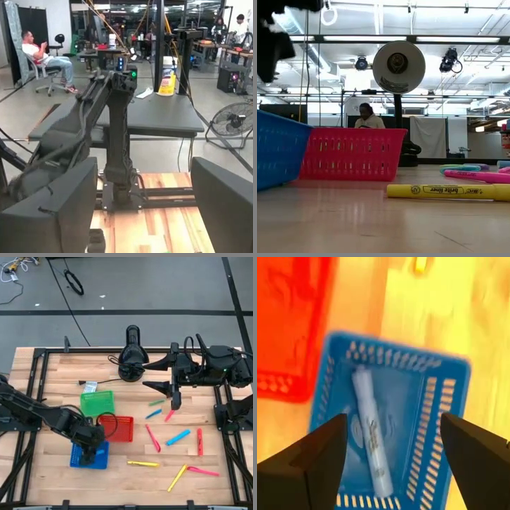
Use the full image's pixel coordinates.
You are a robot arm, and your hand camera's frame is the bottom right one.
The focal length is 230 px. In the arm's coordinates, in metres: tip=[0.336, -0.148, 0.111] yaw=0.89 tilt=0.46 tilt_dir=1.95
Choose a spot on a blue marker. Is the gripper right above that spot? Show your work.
Blue marker: pixel (370, 431)
Going straight down, the gripper lands at: (361, 411)
Gap right in the picture ~ 0.008 m
Gap up in the picture ~ -0.018 m
Picture right, in the arm's axes = (cos(yaw), sin(yaw)) = (cos(0.89), sin(0.89)) = (0.629, 0.777)
Picture up, in the arm's axes = (-sin(yaw), cos(yaw)) = (-0.777, 0.629)
Move = gap right * picture right + gap up * picture up = 0.008 * (0.629, 0.777) + (-0.018) * (-0.777, 0.629) = (0.019, -0.005) m
Target = tip + move = (0.336, -0.148) + (0.019, -0.005) = (0.355, -0.153) m
Distance to move = sqrt(0.019**2 + (-0.005)**2) = 0.01965 m
Lined up (within 0.02 m)? 0.01965 < 0.02, so yes
